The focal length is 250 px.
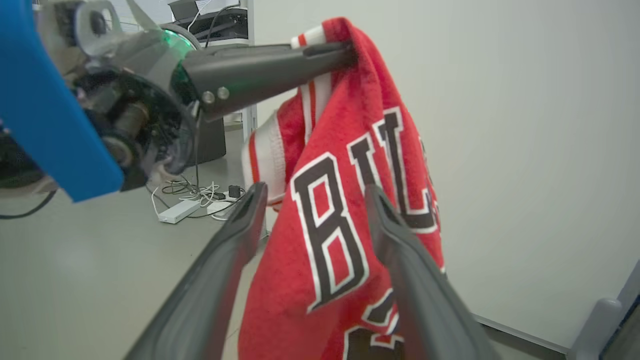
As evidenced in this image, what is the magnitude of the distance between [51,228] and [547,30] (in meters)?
1.861

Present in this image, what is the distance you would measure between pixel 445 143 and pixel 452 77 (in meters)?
0.142

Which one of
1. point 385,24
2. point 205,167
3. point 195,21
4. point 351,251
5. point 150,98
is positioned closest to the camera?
point 150,98

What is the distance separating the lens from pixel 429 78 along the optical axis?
1.765 feet

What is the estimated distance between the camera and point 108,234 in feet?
3.464

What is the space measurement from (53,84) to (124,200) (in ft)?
5.464

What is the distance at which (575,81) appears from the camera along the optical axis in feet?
1.355

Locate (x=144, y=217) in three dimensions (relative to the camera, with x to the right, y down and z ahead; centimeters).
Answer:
(-85.4, 18.8, 120.3)

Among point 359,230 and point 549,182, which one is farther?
point 549,182

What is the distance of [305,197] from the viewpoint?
0.339ft

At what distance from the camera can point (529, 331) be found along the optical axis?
0.572m

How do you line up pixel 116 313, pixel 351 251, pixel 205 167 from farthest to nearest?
pixel 205 167
pixel 116 313
pixel 351 251

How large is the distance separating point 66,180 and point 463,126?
617 millimetres

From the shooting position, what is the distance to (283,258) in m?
0.098

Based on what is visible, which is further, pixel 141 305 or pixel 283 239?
pixel 141 305

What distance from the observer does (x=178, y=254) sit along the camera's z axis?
944mm

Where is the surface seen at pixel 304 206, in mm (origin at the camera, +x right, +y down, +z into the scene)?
(-5, 12, 103)

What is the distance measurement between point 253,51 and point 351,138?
5.7cm

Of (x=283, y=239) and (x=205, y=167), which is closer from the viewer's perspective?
(x=283, y=239)

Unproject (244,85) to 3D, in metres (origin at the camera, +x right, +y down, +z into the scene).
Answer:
(-0.030, -0.039, 0.101)

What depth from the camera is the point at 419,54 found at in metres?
0.534

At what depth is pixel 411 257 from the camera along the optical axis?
7.0 cm

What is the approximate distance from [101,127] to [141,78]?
0.019 meters
